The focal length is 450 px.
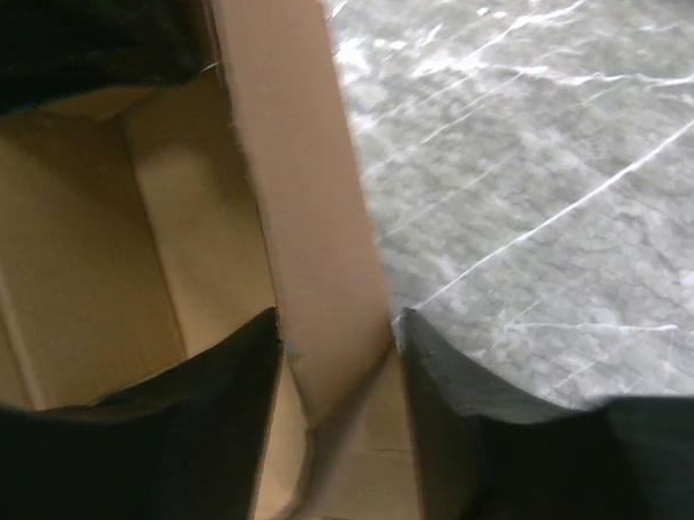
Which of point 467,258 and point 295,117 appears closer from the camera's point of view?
point 295,117

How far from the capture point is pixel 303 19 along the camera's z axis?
124mm

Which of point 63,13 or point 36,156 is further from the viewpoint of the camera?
point 36,156

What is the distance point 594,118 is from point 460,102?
78mm

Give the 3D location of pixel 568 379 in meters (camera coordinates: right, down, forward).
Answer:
(0.116, 0.063, 0.232)

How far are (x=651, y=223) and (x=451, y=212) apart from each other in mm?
114

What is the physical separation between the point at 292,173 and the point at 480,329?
162 millimetres

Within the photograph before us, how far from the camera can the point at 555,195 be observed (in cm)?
24.9

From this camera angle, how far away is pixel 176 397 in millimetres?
77

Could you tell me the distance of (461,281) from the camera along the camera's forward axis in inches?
9.43

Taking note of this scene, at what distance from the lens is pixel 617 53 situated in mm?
265

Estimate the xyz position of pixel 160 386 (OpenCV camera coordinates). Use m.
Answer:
(-0.035, 0.024, 0.085)

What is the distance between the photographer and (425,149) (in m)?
0.25

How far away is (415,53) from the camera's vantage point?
261mm

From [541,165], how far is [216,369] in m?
0.22

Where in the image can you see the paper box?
(175, 197)

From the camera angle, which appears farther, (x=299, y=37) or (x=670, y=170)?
(x=670, y=170)

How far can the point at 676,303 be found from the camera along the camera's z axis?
241mm
